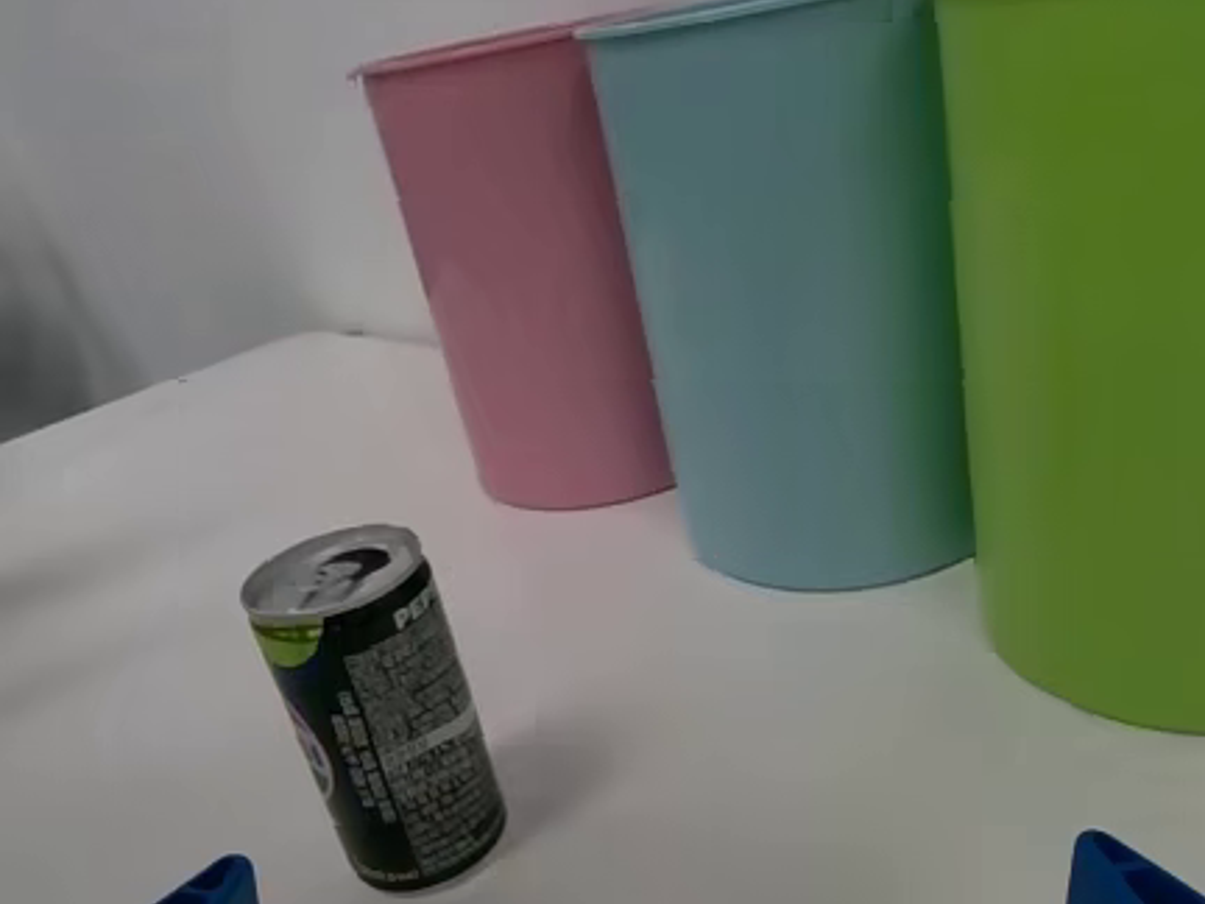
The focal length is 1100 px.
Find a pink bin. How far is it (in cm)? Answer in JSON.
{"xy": [503, 188], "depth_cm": 48.5}
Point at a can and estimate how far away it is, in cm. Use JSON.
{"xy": [364, 659], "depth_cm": 30.0}
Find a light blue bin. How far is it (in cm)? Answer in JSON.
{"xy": [782, 202], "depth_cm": 38.1}
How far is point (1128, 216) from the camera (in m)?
0.27
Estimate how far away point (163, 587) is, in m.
0.58
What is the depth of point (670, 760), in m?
0.38
